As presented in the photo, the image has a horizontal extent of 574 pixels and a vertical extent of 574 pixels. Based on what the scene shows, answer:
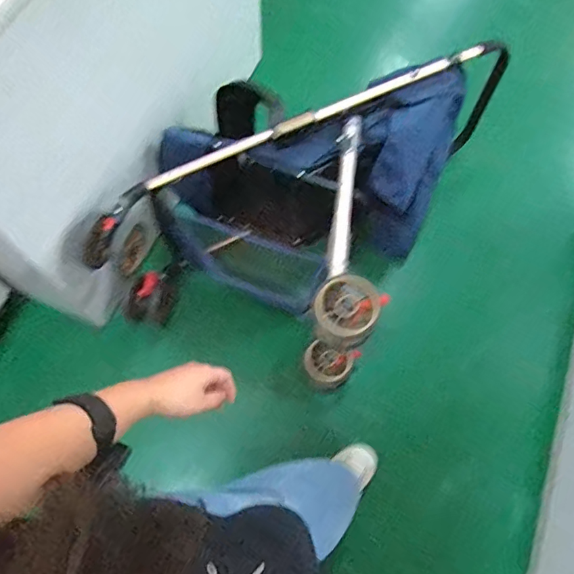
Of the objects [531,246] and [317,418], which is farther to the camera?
[531,246]

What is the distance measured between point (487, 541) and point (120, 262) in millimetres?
1260

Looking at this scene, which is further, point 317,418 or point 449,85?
point 317,418

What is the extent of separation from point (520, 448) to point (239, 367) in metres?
0.877

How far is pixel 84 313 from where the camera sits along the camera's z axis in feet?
4.943

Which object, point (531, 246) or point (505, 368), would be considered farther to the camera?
point (531, 246)

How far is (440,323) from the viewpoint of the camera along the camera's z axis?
1627 millimetres

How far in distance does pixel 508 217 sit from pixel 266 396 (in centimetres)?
114.0

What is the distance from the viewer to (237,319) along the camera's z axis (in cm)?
163.0

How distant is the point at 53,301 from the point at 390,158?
3.639 feet

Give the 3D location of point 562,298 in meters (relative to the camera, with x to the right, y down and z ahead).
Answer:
(0.924, 0.040, 1.624)

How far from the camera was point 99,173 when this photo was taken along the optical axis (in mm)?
1306

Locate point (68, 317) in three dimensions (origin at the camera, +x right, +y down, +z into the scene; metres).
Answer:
(-0.699, 0.099, 1.549)

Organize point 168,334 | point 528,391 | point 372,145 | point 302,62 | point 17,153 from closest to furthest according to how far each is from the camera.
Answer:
point 17,153 → point 372,145 → point 528,391 → point 168,334 → point 302,62

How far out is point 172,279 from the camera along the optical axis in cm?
162.4

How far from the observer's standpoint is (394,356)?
162.9 cm

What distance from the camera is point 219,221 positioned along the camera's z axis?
1.597m

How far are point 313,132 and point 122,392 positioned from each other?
3.119 ft

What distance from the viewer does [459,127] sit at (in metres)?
1.713

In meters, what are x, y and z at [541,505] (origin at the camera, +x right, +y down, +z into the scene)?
(0.719, 0.616, 1.366)

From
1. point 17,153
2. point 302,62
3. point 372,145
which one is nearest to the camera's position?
point 17,153

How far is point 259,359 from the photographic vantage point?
1.581m

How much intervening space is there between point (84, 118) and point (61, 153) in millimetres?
105
